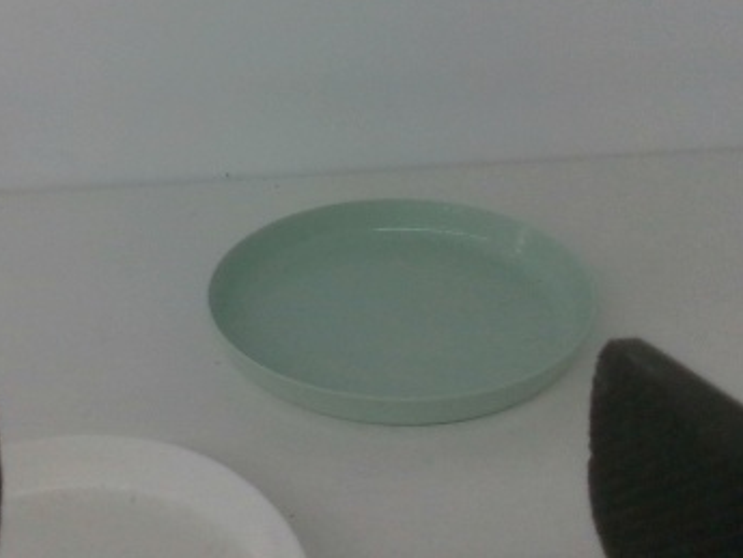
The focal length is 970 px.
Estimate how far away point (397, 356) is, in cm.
45.4
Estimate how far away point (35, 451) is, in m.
0.382
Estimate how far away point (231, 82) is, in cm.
63.4
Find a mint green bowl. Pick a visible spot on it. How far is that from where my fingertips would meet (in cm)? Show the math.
Where the fingertips would meet: at (304, 409), depth ≈ 11.9 cm
Mint green bowl: at (403, 311), depth ≈ 48.7 cm
Ahead = object depth - fingertip depth = 48.7 - 11.9 = 36.8 cm
Right of the fingertips ≈ 6.2 cm
Down from the fingertips ≈ 4.0 cm
Distance = √(ahead² + right² + down²) = √(36.8² + 6.2² + 4.0²) = 37.5 cm
